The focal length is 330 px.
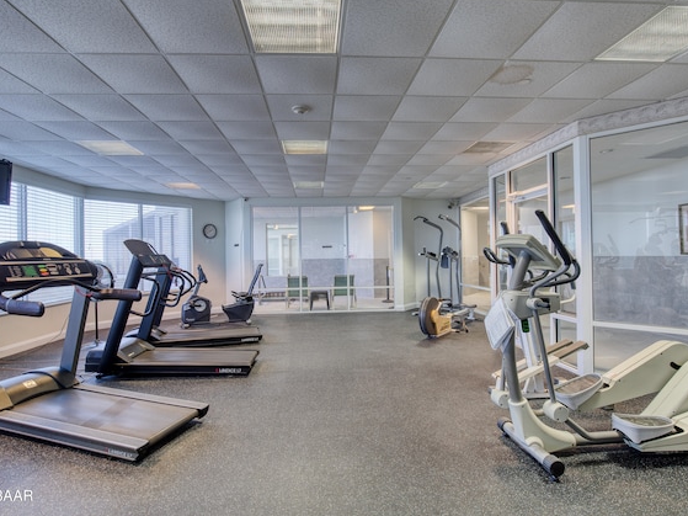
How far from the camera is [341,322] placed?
6.90 meters

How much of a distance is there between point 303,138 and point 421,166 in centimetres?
238

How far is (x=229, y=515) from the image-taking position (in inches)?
67.0

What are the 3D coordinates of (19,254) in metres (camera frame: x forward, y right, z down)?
(2.48, -2.59, -0.03)

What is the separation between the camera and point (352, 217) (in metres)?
8.33

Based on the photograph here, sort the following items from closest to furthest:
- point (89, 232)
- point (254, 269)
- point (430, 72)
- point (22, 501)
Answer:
1. point (22, 501)
2. point (430, 72)
3. point (89, 232)
4. point (254, 269)

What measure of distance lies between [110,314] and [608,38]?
7.84 m

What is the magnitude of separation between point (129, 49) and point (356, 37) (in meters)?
1.57

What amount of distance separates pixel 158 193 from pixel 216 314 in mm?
3026

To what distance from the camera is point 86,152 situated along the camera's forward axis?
423 cm

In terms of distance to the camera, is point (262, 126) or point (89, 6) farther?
point (262, 126)

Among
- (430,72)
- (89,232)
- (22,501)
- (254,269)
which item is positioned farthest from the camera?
(254,269)

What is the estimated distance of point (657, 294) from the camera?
3.51 metres

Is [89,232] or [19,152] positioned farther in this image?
[89,232]

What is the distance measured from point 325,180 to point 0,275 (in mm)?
4731

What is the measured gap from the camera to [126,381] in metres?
3.52

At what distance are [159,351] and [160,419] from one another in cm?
194

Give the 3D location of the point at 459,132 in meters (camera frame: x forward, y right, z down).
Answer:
(3.97, 1.37, -1.50)

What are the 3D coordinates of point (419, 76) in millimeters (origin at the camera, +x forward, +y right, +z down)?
(2687, 603, -1467)

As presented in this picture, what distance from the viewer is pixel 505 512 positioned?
5.82 feet

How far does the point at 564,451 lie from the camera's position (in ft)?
7.65

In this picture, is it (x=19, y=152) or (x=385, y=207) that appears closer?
(x=19, y=152)

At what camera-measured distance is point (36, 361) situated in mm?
4149
